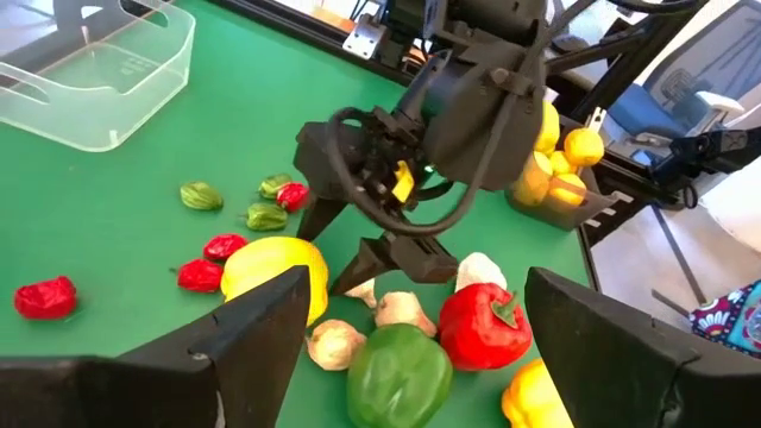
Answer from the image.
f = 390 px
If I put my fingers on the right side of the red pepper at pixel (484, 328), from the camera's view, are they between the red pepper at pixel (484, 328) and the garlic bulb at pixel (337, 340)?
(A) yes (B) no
B

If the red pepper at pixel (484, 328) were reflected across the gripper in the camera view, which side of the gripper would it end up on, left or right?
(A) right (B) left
B

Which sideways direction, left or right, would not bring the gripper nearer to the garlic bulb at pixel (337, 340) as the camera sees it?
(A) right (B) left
A

